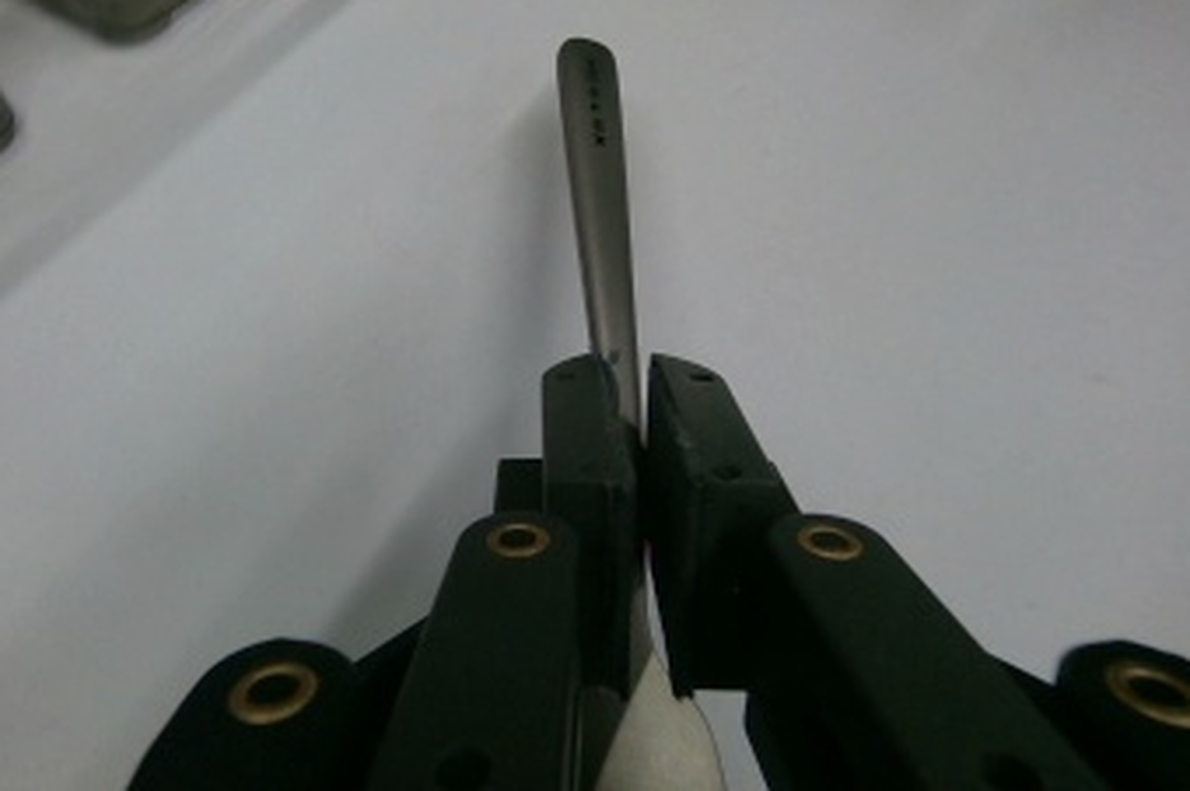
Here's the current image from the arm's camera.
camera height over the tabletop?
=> approximately 0.132 meters
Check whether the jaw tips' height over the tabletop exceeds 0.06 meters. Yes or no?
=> no
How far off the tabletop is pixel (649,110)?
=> approximately 0.000 meters
